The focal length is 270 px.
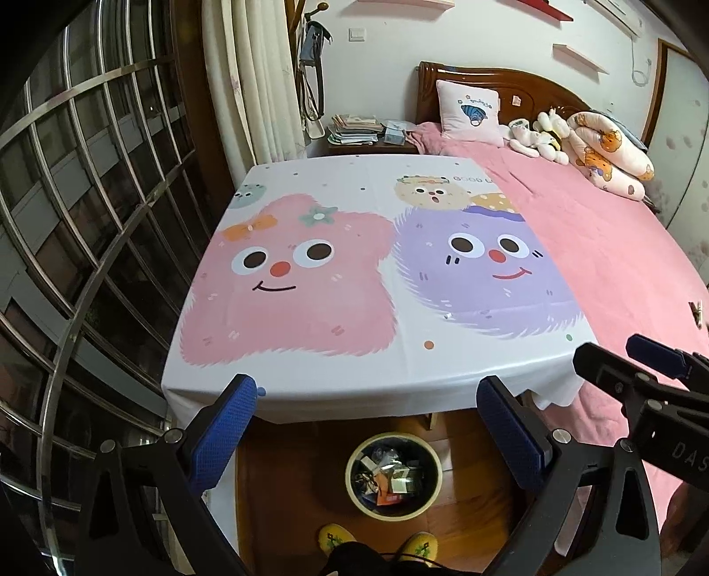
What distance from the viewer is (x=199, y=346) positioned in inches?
13.16

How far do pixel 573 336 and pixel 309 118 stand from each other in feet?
4.313

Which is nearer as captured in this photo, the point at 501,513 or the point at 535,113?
the point at 501,513

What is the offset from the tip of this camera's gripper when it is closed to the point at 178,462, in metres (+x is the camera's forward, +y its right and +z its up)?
(-0.076, -0.053, -0.010)

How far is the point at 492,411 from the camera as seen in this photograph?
0.093m

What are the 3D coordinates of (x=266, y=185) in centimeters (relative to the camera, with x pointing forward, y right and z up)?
(61.0, -24.9, 29.6)

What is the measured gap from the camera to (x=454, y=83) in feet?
3.572

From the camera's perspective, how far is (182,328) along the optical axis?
0.352 meters

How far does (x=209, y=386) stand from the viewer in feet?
0.984

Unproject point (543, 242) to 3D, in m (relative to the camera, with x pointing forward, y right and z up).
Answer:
(0.696, 0.540, 0.187)

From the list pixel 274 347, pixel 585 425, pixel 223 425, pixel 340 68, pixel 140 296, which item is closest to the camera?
pixel 223 425

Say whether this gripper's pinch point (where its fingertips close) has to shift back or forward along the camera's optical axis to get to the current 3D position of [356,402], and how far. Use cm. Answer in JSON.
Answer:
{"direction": "forward", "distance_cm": 19.5}

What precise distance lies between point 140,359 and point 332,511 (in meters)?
0.712

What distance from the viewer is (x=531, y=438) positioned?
0.214ft

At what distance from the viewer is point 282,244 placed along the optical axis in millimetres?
461

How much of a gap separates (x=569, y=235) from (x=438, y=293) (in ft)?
2.391

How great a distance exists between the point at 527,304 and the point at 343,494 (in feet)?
2.543

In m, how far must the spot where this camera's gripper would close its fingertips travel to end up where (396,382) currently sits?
0.192

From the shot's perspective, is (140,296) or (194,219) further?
(194,219)

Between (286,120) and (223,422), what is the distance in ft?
3.685

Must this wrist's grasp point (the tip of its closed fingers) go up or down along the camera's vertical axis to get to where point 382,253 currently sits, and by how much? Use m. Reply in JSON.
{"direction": "up", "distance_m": 0.117}

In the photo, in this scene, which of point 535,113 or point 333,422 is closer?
point 333,422

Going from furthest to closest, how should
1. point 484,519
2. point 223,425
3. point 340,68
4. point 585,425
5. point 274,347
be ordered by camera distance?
point 340,68 → point 484,519 → point 585,425 → point 274,347 → point 223,425

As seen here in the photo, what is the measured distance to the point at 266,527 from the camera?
0.631m

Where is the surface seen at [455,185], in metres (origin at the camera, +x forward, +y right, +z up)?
(0.601, 0.218, 0.288)

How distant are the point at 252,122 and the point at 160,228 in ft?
1.459

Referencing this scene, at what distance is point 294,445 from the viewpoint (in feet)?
2.697
